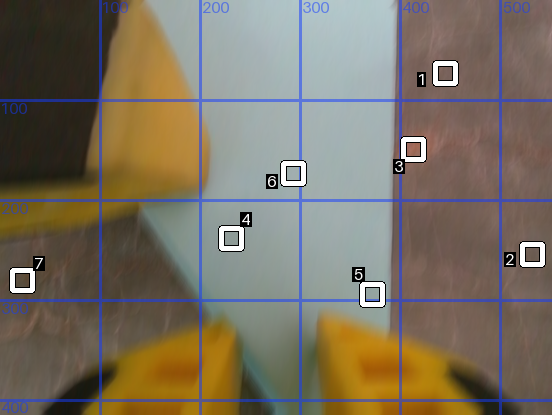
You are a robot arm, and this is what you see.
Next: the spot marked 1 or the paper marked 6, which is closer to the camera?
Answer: paper marked 6
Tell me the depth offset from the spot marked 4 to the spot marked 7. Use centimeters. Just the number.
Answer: 2.8
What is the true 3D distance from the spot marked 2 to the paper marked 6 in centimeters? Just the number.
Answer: 9.1
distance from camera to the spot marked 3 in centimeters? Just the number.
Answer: 13.1
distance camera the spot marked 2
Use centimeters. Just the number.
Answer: 11.9
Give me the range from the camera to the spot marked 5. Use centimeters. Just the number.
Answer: 11.3
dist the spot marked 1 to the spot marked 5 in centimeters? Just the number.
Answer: 9.7
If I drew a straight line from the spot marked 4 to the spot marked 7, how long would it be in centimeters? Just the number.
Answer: 8.6
